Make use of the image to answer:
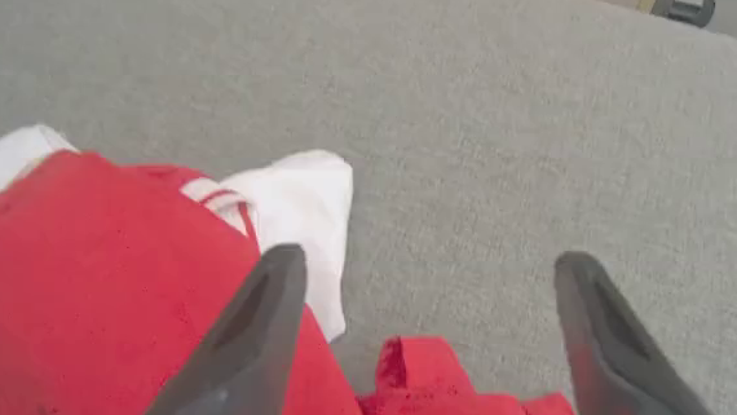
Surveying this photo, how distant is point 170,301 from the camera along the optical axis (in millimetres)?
205

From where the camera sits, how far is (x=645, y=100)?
1.103ft

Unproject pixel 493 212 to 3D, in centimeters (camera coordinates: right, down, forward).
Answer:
(5.7, 0.2, 28.7)

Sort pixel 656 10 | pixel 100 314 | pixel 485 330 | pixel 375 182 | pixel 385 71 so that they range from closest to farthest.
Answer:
pixel 100 314
pixel 485 330
pixel 375 182
pixel 385 71
pixel 656 10

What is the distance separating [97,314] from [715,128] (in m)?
0.303

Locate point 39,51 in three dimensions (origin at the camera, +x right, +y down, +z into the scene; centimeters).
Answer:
(-17.4, -8.3, 34.7)

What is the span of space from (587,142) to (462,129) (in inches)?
2.49

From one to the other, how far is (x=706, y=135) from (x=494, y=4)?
14.6cm

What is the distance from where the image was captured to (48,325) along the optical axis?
0.197 meters

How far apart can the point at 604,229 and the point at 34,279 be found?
22.6cm

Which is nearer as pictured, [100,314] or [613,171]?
[100,314]

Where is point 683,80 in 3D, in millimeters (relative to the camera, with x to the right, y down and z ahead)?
(179, -72, 349)

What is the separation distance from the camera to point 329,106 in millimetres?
324

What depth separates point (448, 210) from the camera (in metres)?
0.288

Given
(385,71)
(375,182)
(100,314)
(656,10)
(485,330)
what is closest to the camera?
(100,314)

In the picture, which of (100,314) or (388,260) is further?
(388,260)

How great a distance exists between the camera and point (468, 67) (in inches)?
13.62

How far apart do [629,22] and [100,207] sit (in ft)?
1.066

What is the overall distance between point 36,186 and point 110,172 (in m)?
0.024

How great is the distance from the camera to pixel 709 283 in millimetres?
268

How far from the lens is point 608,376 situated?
0.260 feet

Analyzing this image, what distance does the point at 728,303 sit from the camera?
0.263m
